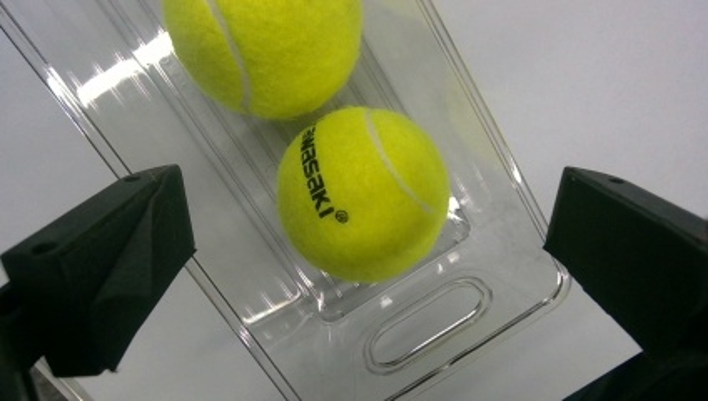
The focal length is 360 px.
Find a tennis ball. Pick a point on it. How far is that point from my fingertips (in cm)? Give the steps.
Where the fingertips would meet: at (370, 185), depth ≈ 10.8 cm
Tennis ball: at (363, 172), depth ≈ 11.3 cm
Forward = object depth − fingertip depth = 11.3 − 10.8 = 0.5 cm
Right of the fingertips ≈ -0.2 cm
Down from the fingertips ≈ -0.4 cm
Straight-line distance = √(forward² + right² + down²) = √(0.5² + (-0.2)² + (-0.4)²) = 0.7 cm
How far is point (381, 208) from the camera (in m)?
0.114
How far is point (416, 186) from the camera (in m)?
0.116
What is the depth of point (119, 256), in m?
0.063
